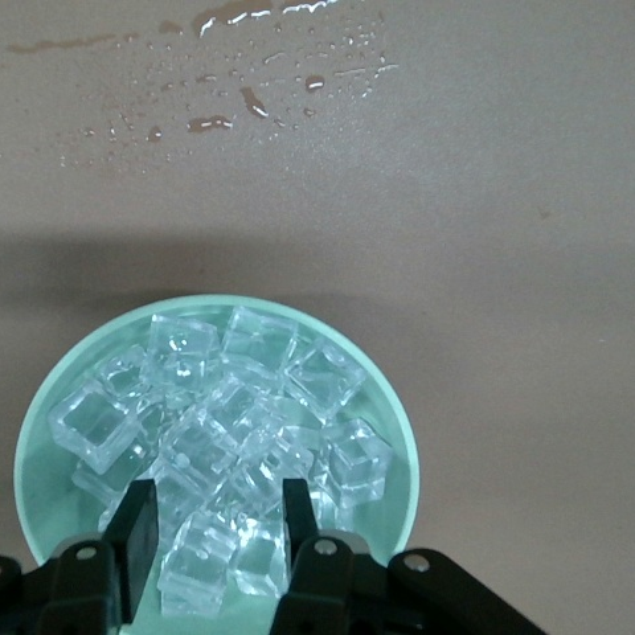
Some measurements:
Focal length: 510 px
* **width across the ice near (323, 377) (centimeters):** 2
* **the ice near (323, 377) distance from viewpoint (centimeters):** 18
